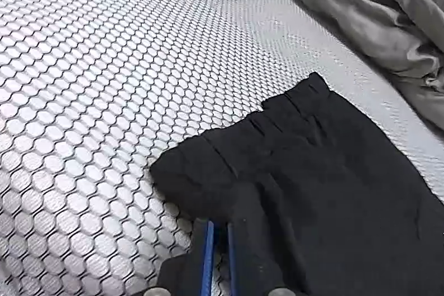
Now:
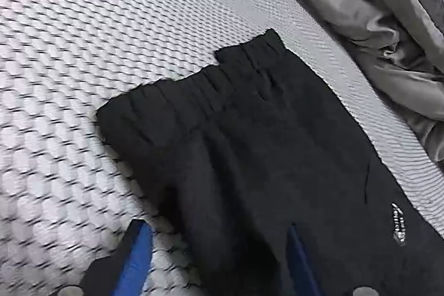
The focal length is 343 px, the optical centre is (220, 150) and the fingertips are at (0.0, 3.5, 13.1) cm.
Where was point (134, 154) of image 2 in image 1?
[184, 199]
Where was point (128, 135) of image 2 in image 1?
[179, 182]
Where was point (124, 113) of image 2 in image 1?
[176, 163]
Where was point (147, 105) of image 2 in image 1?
[197, 154]
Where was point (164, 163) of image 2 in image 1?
[215, 207]
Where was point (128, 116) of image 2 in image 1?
[180, 165]
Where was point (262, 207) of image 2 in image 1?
[311, 245]
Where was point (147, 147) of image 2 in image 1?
[197, 193]
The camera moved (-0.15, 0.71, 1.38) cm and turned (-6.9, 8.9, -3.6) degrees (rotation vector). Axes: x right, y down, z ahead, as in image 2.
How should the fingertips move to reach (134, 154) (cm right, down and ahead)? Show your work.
Match in image 1: (184, 199)
Lens distortion: small
Corrected for the turn = (184, 199) rotated by (6.9, -8.9, 3.6) degrees = (128, 154)
Shift in x = 128 − 134 = -6 px, too small to triangulate
Depth by eye ≈ 15.8 cm
Right of the camera = (x − centre x) × depth / focal length = (134 − 220) × 15.8 / 343 = -4.0 cm
Down from the camera = (y − centre y) × depth / focal length = (154 − 150) × 15.8 / 343 = 0.2 cm
Offset = (right, down, depth) − fingertips = (-4.0, 0.2, 15.8) − (0.0, 3.5, 13.1) = (-4.0, -3.3, 2.7) cm
Would closing now pinch that exact spot? no
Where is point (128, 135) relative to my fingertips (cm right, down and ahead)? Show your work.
Match in image 1: (179, 182)
Lens distortion: small
Corrected for the turn = (179, 182) rotated by (6.9, -8.9, 3.6) degrees = (123, 136)
Shift in x = 123 − 128 = -5 px, too small to triangulate
Depth by eye ≈ 16.0 cm
Right of the camera = (x − centre x) × depth / focal length = (128 − 220) × 16.0 / 343 = -4.3 cm
Down from the camera = (y − centre y) × depth / focal length = (135 − 150) × 16.0 / 343 = -0.7 cm
Offset = (right, down, depth) − fingertips = (-4.3, -0.7, 16.0) − (0.0, 3.5, 13.1) = (-4.3, -4.2, 2.9) cm
Would closing now pinch that exact spot? no
